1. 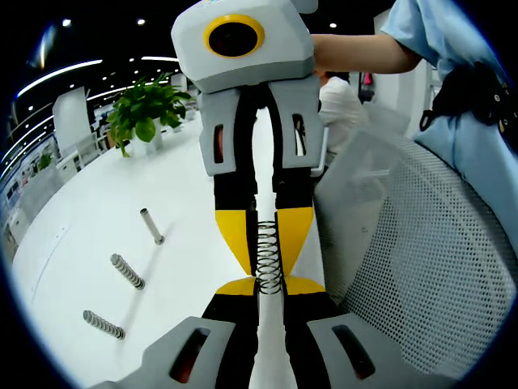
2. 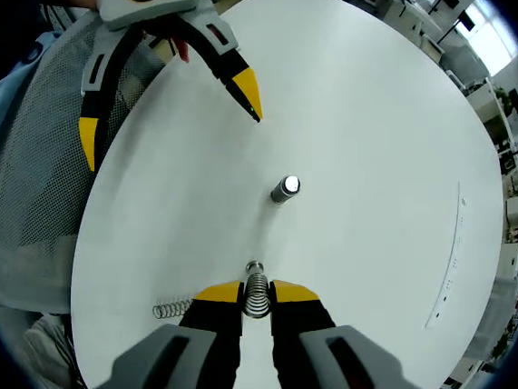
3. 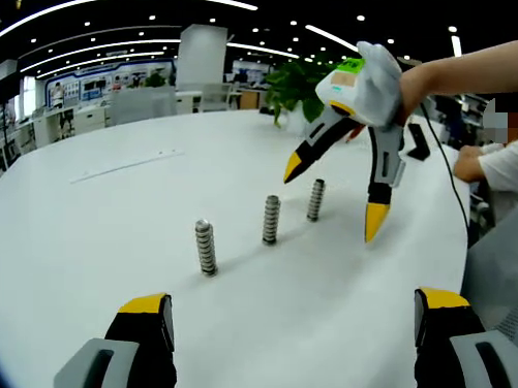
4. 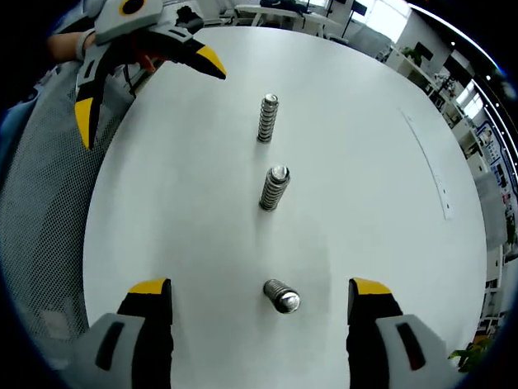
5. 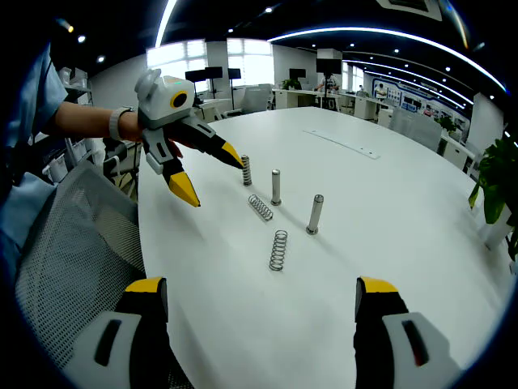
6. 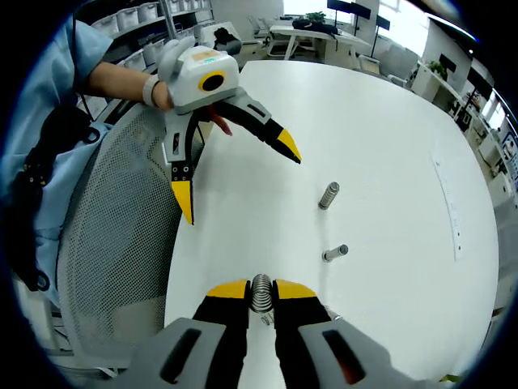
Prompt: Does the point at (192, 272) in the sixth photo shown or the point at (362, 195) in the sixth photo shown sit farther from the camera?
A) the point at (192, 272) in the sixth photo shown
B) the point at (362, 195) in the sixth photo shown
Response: B) the point at (362, 195) in the sixth photo shown

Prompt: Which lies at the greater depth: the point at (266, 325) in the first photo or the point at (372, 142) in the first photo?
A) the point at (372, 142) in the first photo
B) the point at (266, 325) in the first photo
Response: A) the point at (372, 142) in the first photo

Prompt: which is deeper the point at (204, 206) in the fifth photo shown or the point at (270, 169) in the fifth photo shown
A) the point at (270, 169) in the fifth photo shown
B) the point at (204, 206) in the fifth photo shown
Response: A) the point at (270, 169) in the fifth photo shown

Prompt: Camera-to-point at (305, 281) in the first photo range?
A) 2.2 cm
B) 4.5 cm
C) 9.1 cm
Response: C) 9.1 cm

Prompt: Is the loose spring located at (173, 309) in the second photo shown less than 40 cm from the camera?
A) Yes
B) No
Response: A) Yes

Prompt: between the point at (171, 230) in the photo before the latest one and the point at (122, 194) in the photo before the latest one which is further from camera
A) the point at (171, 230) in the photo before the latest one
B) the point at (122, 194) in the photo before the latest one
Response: B) the point at (122, 194) in the photo before the latest one

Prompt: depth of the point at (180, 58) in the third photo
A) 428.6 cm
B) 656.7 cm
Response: A) 428.6 cm

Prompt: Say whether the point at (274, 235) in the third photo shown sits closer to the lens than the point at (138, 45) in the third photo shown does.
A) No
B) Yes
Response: B) Yes

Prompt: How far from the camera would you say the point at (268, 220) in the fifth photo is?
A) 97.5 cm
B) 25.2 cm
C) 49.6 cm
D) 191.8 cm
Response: B) 25.2 cm

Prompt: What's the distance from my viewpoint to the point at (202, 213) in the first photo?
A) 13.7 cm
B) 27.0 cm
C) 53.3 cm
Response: B) 27.0 cm

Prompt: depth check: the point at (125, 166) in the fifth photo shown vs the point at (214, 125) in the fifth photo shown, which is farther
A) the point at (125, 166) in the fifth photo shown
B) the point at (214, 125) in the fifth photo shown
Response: A) the point at (125, 166) in the fifth photo shown

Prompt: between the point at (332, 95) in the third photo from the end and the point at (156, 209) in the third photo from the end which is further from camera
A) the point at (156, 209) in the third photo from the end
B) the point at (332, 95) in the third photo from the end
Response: B) the point at (332, 95) in the third photo from the end

